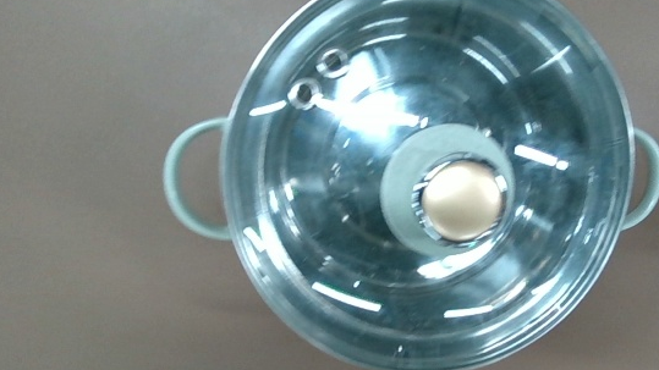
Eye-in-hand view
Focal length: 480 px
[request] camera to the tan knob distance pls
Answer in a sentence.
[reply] I'd estimate 22.1 cm.
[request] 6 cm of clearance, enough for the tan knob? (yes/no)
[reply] Yes.
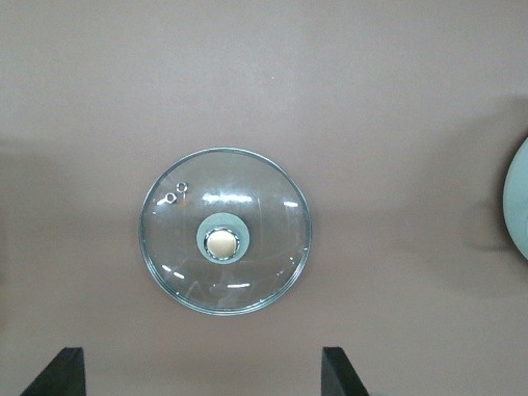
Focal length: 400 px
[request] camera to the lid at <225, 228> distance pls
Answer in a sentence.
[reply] I'd estimate 52.4 cm.
